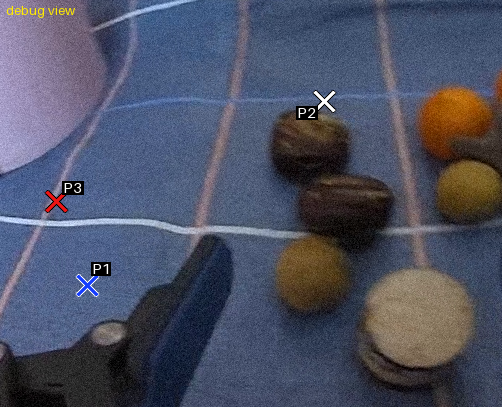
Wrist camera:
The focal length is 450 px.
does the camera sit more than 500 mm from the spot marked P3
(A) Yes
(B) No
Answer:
B
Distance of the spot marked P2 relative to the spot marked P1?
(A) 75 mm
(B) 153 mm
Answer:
B
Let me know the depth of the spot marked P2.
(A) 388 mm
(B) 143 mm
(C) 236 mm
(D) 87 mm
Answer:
C
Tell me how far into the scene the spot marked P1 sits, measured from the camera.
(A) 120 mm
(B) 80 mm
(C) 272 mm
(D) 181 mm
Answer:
D
